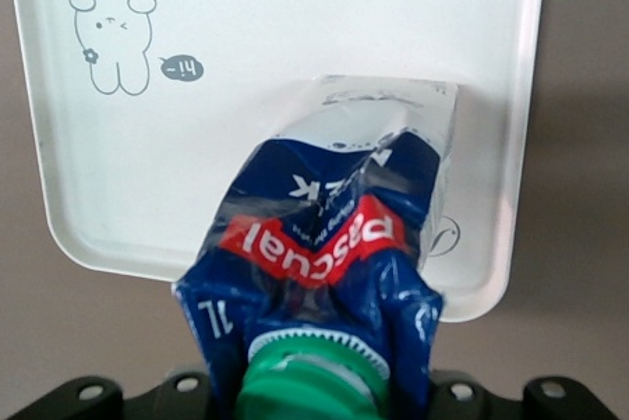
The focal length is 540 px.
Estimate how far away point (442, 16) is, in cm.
28.7
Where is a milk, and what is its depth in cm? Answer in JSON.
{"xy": [327, 230], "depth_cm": 14.0}
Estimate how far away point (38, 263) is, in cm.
40.0
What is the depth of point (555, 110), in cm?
29.0
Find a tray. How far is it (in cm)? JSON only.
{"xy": [327, 6], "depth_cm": 30.0}
